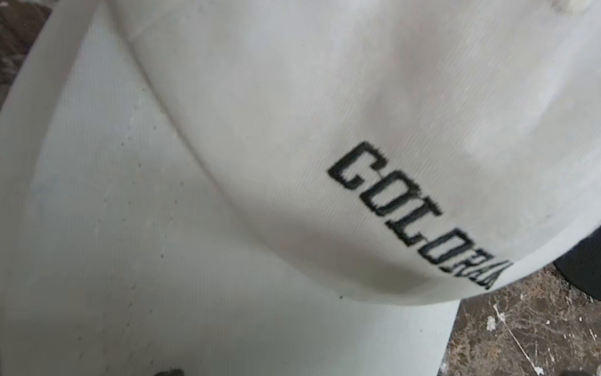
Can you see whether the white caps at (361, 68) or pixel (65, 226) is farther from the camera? Pixel (65, 226).
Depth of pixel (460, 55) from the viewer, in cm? 7.1 cm.
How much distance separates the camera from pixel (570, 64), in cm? 6.8 cm.
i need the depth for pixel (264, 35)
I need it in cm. 8.2 cm.
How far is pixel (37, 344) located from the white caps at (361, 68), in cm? 10.8 cm.
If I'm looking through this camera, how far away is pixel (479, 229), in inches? 3.2 in.
